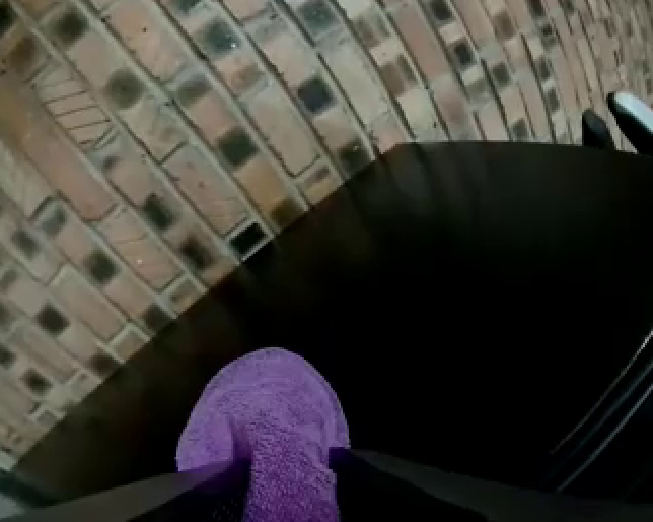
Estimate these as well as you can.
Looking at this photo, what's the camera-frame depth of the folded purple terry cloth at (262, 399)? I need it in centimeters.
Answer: 9.7
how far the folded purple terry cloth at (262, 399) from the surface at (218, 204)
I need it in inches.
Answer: 12.8
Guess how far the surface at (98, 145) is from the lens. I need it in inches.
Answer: 11.8
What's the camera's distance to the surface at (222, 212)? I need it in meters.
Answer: 0.380
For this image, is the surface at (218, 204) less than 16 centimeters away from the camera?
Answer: No
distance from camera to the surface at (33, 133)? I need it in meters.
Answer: 0.263
